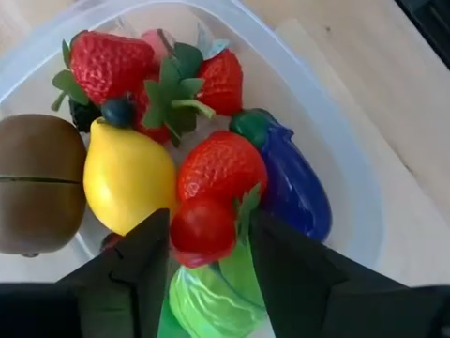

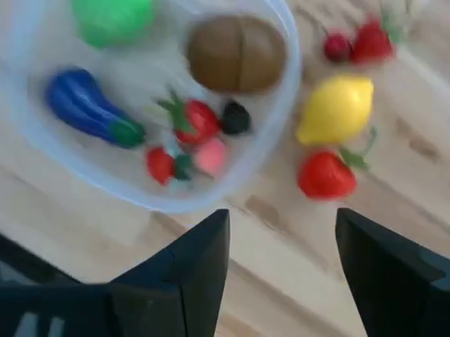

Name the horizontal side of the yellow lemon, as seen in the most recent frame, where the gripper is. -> left
